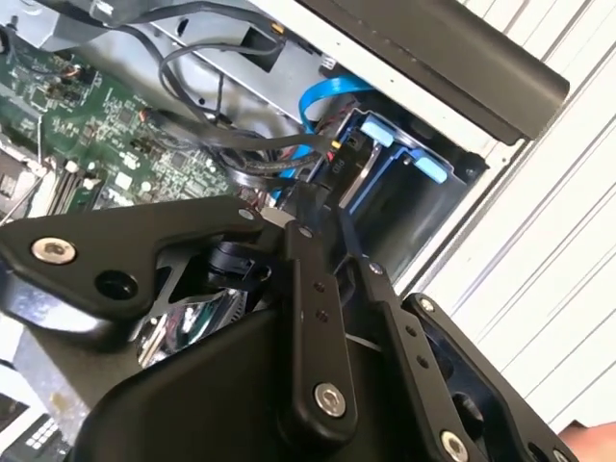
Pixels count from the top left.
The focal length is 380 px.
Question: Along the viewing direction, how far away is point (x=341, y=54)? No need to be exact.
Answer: 17cm

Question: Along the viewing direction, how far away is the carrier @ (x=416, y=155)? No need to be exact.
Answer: 19cm

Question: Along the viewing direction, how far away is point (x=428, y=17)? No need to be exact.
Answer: 16cm

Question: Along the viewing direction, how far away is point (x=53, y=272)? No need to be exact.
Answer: 6cm

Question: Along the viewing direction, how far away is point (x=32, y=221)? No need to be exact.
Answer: 7cm

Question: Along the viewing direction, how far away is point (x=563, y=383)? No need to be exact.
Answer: 37cm

